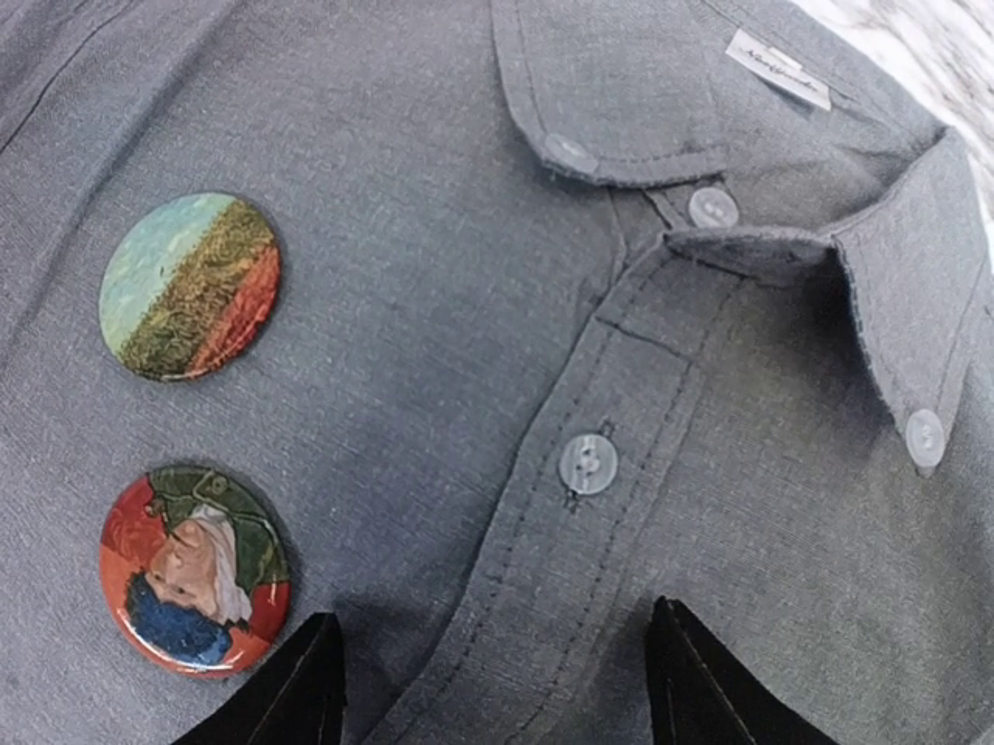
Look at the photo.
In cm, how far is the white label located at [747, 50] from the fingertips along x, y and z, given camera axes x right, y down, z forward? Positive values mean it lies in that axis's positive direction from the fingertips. 7.8, -14.7, 3.4
